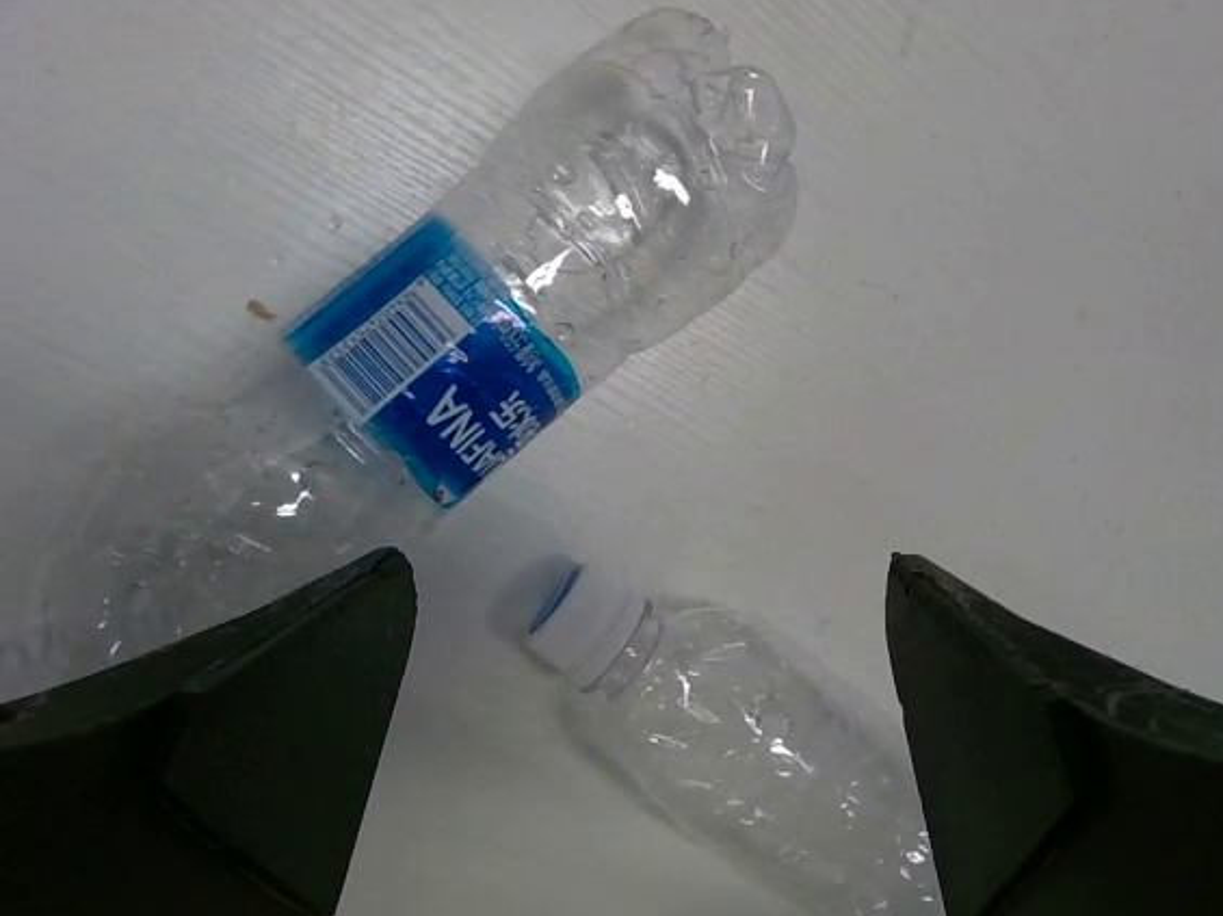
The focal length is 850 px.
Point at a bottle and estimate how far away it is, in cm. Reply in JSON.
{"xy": [633, 195], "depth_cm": 25.0}
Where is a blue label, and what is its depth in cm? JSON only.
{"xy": [425, 349], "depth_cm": 17.7}
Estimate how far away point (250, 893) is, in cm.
9.5
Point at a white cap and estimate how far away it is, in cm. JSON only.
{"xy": [585, 629], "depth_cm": 26.4}
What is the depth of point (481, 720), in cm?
25.7
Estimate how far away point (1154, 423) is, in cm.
33.8
